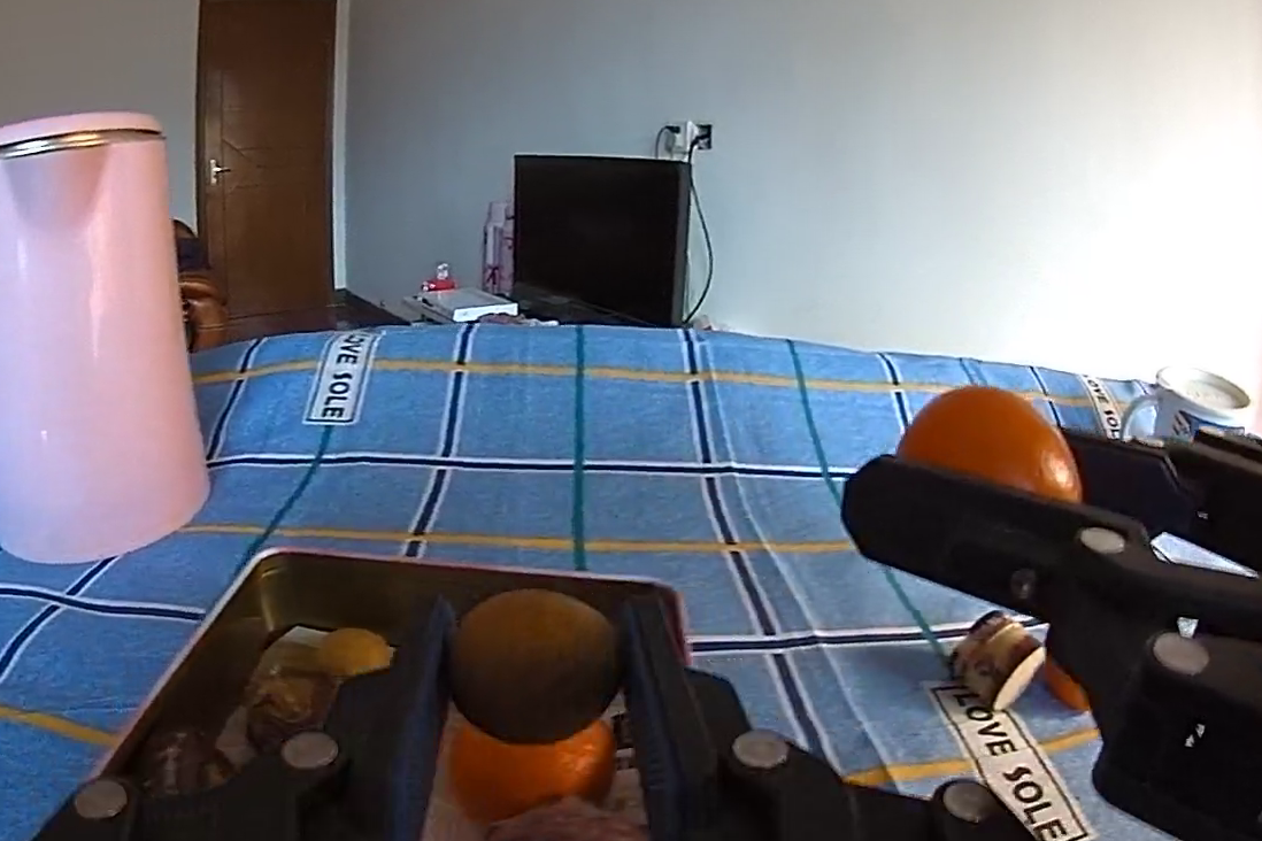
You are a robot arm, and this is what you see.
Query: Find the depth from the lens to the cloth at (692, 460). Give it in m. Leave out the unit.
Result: 0.414
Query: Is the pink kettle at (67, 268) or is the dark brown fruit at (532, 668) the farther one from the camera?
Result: pink kettle
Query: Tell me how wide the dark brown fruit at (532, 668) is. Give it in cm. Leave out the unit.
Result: 2.6
